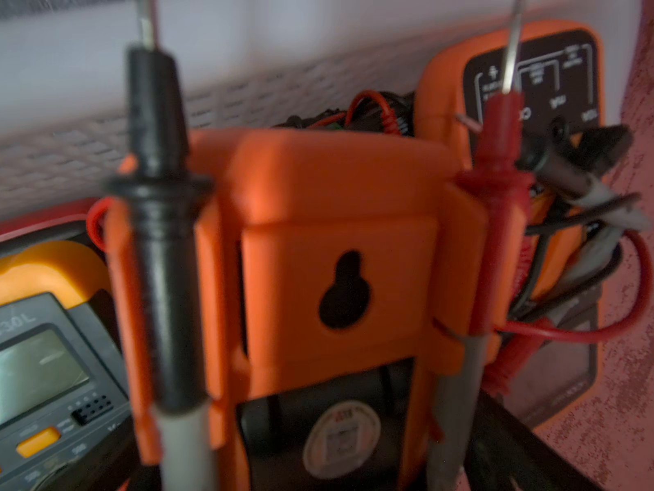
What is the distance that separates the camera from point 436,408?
0.222 ft

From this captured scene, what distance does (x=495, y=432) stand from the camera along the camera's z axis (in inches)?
2.94

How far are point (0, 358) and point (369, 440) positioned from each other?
11.2cm

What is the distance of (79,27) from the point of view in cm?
4.5

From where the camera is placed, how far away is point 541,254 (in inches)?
4.13

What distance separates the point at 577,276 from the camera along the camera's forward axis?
0.11 metres

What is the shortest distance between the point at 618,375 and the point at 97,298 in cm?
50.9

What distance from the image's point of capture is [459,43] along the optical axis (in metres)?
0.10

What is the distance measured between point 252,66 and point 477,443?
11.1cm

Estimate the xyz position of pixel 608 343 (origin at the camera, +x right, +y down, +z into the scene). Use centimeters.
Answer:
(34.1, 11.0, 34.9)

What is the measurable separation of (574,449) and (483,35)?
0.52 metres

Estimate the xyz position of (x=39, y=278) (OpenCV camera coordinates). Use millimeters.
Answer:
(-87, 9, 79)

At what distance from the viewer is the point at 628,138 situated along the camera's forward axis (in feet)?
0.34

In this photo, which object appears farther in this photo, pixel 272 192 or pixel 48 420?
pixel 48 420

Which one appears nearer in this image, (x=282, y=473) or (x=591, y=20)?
(x=282, y=473)

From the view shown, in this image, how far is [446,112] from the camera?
9.4 centimetres

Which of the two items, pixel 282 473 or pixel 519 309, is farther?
pixel 519 309

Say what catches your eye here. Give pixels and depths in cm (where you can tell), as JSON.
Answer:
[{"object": "orange multimeter", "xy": [336, 213]}, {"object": "yellow-cased meter", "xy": [13, 361], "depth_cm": 8.3}]
